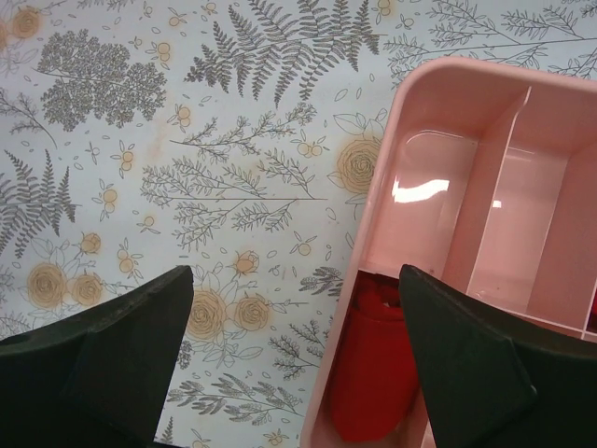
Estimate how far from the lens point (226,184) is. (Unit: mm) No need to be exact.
292 millimeters

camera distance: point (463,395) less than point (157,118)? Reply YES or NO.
YES

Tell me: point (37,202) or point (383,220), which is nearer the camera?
point (383,220)

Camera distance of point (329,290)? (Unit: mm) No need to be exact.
275 millimeters

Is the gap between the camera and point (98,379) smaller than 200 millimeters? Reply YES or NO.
YES

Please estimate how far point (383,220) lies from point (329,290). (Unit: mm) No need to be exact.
65 millimeters

